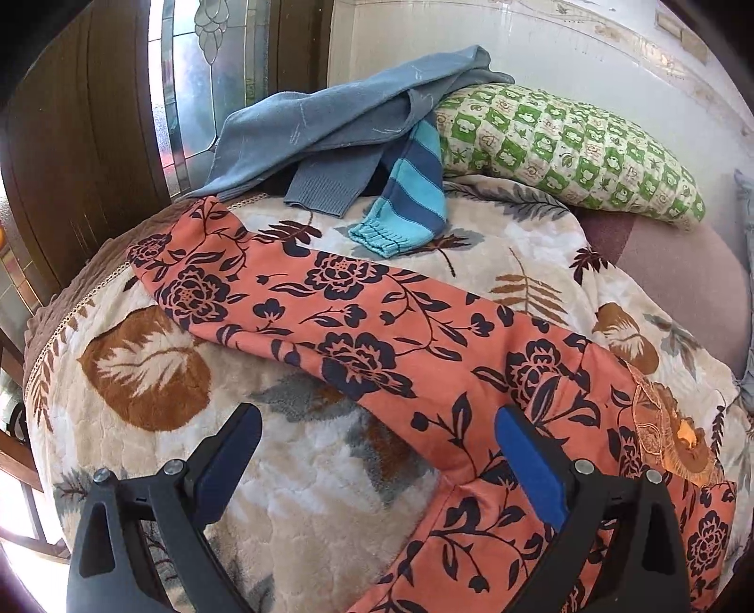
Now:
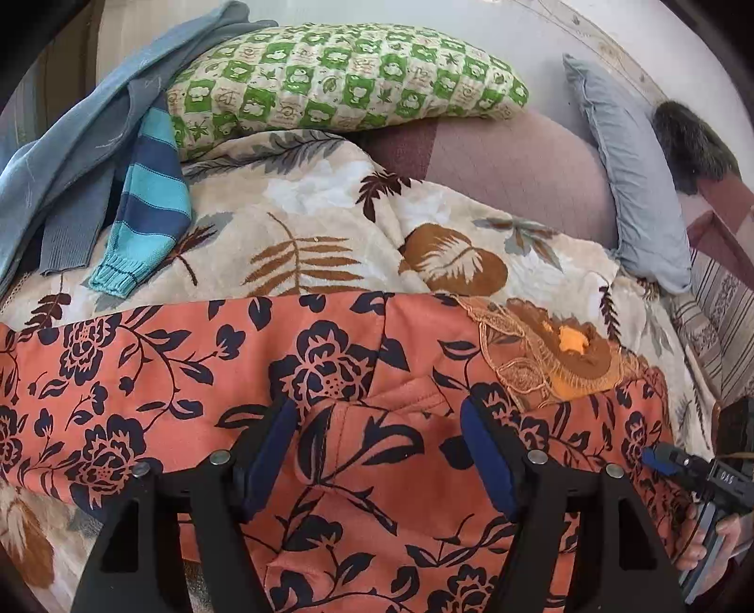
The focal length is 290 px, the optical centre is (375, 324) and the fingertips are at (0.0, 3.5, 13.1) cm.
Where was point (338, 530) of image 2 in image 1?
[515, 482]
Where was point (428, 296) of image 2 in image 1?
[611, 353]
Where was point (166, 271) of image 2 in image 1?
[427, 255]
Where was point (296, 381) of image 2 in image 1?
[520, 371]
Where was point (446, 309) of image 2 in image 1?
[620, 366]
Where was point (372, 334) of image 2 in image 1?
[574, 362]
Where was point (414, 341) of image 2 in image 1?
[597, 378]
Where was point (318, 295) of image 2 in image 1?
[544, 322]
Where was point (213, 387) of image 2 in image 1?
[467, 349]
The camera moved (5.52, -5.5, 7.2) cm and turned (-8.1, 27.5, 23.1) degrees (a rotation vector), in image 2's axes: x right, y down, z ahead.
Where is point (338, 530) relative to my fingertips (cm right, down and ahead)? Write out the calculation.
In image 1: (515, 482)
Lens distortion: too large to triangulate
Depth by eye ≈ 11.7 cm
Right of the camera ≈ -1.9 cm
Down from the camera ≈ 10.3 cm
From the fingertips = (right, down, depth) - fingertips = (-1.9, 10.3, 11.7) - (0.0, 3.5, 13.1) = (-1.9, 6.8, -1.4) cm
Between the fingers? no
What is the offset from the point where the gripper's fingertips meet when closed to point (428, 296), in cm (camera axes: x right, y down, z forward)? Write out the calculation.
In image 1: (611, 353)
Lens distortion: too large to triangulate
Depth by eye ≈ 21.4 cm
Right of the camera = (x - centre x) * depth / focal length = (428 - 375) * 21.4 / 290 = 3.9 cm
Down from the camera = (y - centre y) * depth / focal length = (296 - 324) * 21.4 / 290 = -2.1 cm
From the fingertips = (right, down, depth) - fingertips = (3.9, -2.1, 21.4) - (0.0, 3.5, 13.1) = (3.9, -5.6, 8.3) cm
Between the fingers? no
